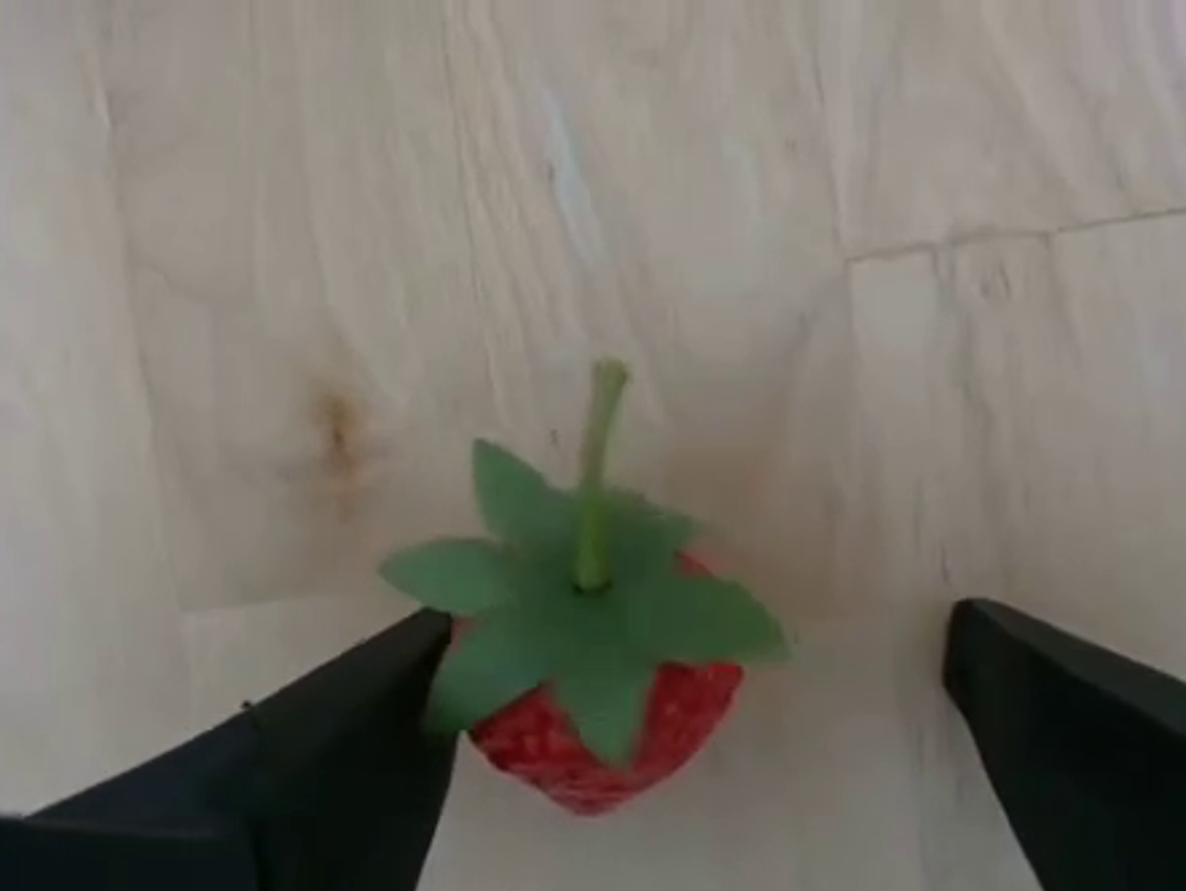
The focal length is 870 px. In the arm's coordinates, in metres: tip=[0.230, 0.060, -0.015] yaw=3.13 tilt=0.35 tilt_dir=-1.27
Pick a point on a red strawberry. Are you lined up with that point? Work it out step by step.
Red strawberry: pixel (588, 674)
Spot straight below the gripper: (712, 636)
Error right in the image ≈ -0.012 m
Error up in the image ≈ 0.000 m
Image right, in the arm's axes = (cos(yaw), sin(yaw)) = (cos(3.13), sin(3.13)) = (-1.000, 0.012)
Image up, in the arm's axes = (-sin(yaw), cos(yaw)) = (-0.012, -1.000)
Move = error right × image right + error up × image up = -0.012 × (-1.000, 0.012) + 0.000 × (-0.012, -1.000) = (0.012, 0.000) m
Target = tip + move = (0.230, 0.060) + (0.012, 0.000) = (0.242, 0.060) m
Distance to move = √(0.012² + 0.000²) = 0.012 m
Lined up (within 0.02 m)? 0.012 < 0.02, so yes
